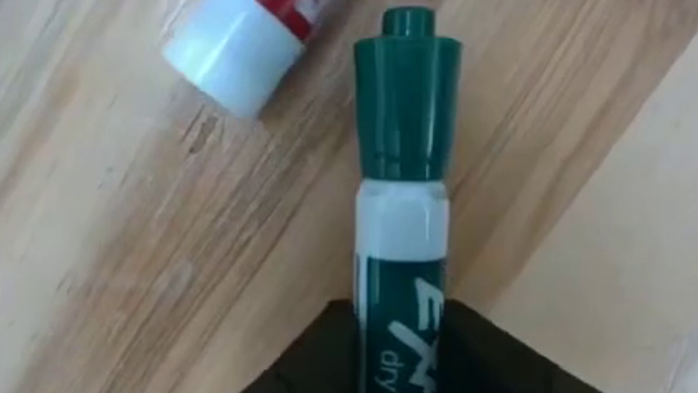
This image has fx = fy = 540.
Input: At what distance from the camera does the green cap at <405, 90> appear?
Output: Roughly 8.2 cm.
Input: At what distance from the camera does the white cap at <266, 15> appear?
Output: Roughly 8.6 cm.
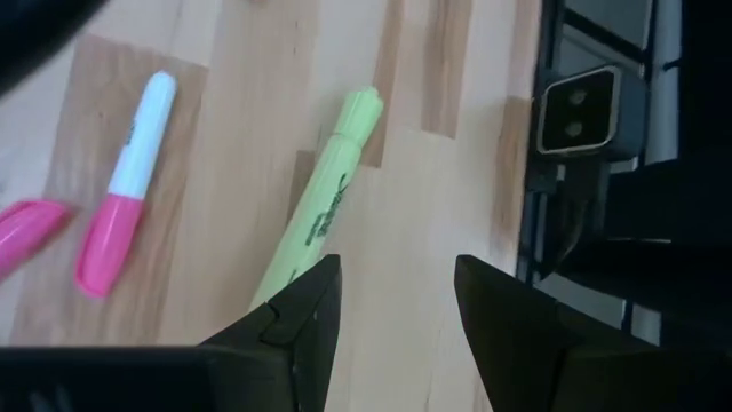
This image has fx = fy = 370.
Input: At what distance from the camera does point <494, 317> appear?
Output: Roughly 8.2 cm.
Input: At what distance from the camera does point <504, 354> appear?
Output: Roughly 7.8 cm.
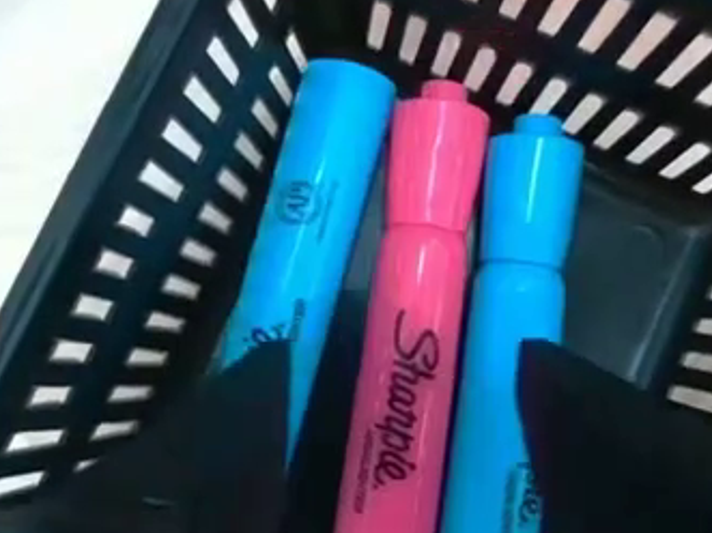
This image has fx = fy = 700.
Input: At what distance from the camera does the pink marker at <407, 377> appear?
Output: Roughly 11.4 cm.
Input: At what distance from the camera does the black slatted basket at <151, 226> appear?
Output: Roughly 10.9 cm.
